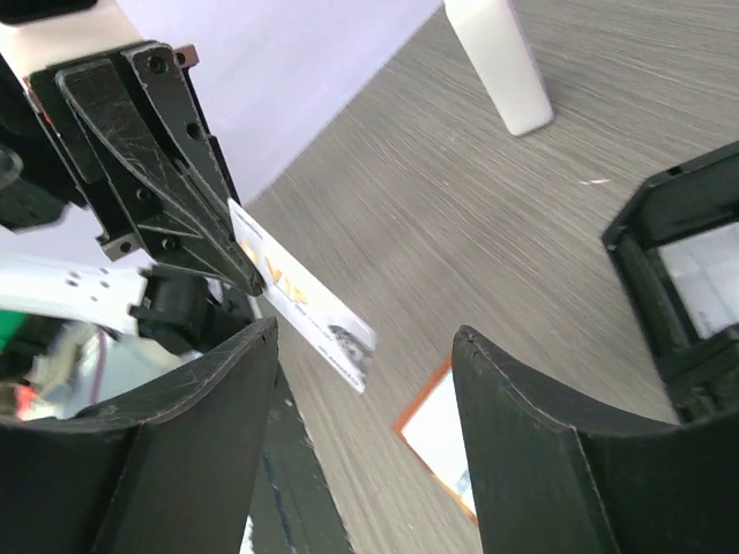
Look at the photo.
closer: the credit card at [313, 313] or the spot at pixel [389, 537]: The credit card at [313, 313]
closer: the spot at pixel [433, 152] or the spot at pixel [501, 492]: The spot at pixel [501, 492]
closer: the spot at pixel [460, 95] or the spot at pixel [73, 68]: The spot at pixel [73, 68]
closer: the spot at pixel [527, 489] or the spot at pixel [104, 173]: The spot at pixel [527, 489]
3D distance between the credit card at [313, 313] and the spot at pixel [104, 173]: 129 mm
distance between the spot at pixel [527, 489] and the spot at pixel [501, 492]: 16 mm
